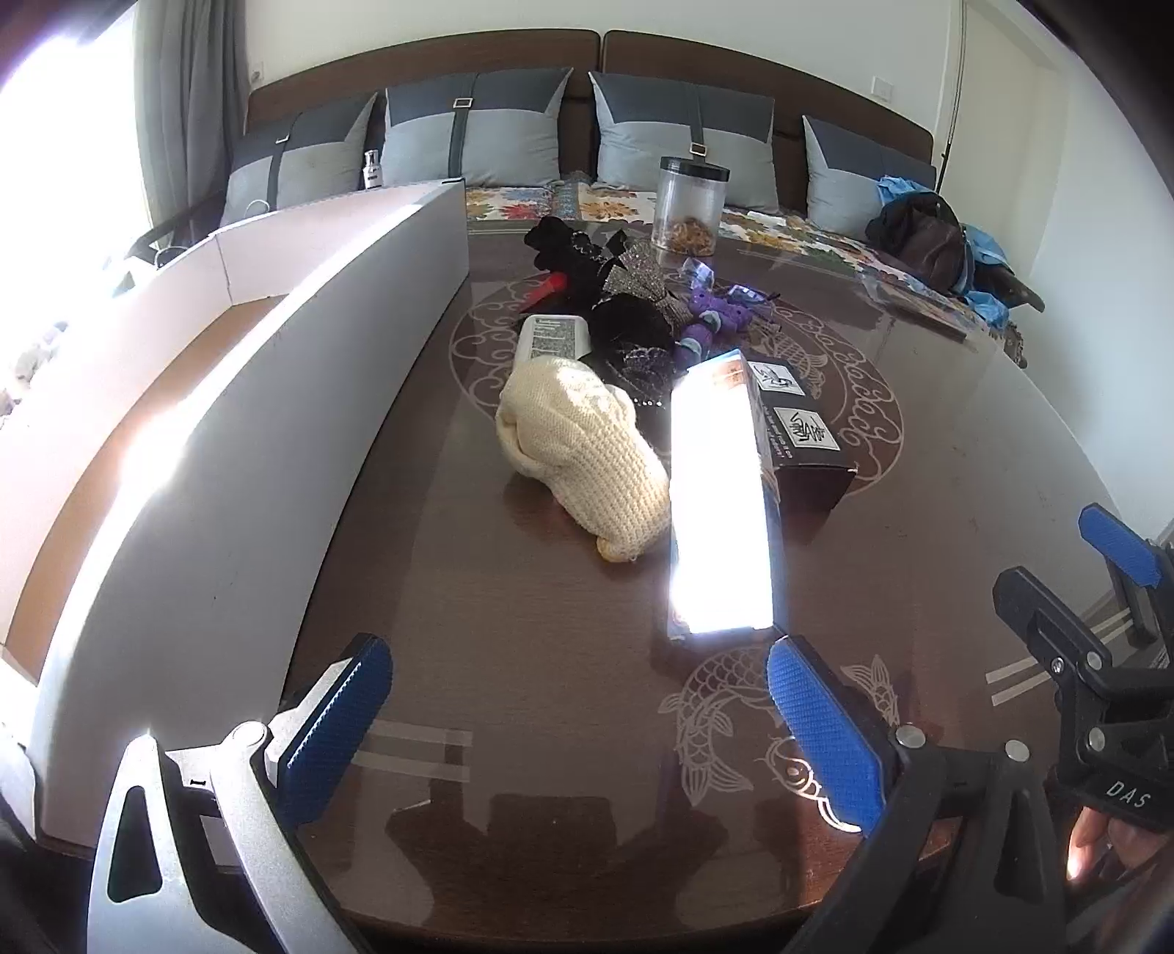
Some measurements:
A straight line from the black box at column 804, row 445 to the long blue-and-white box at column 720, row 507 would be 7.2cm long.
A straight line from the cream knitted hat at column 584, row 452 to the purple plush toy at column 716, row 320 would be 20.2cm long.
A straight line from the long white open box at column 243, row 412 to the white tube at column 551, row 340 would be 20.2cm long.
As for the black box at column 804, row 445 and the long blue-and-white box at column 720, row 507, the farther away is the black box.
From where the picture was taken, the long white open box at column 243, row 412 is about 11.8cm away.
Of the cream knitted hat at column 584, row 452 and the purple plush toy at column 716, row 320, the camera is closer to the cream knitted hat.
